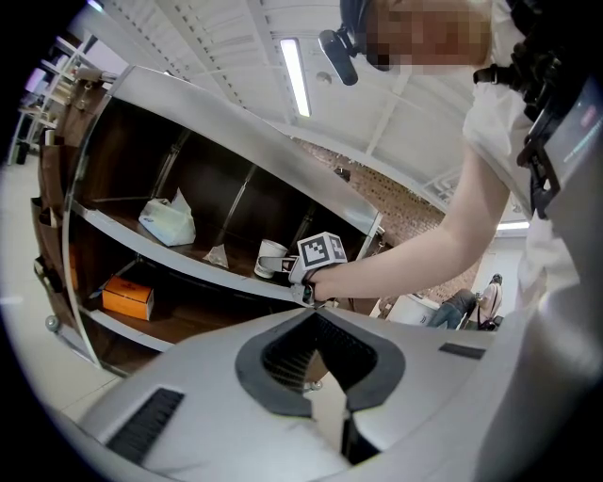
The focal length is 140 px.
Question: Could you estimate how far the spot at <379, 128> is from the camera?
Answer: About 146.3 cm

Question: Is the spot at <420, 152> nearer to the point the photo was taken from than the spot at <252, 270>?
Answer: No

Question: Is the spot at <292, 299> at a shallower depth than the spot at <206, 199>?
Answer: Yes

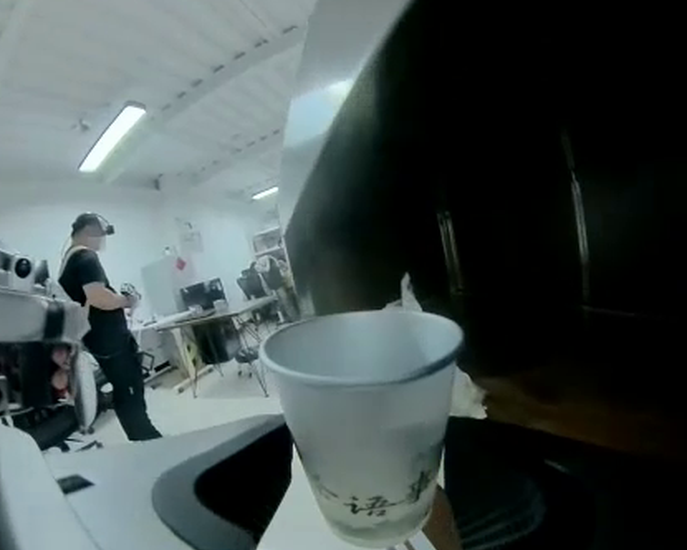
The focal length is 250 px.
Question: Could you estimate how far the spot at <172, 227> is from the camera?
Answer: About 321.0 cm

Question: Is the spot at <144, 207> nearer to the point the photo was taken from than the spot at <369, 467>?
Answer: No

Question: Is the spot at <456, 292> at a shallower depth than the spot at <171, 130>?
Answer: Yes

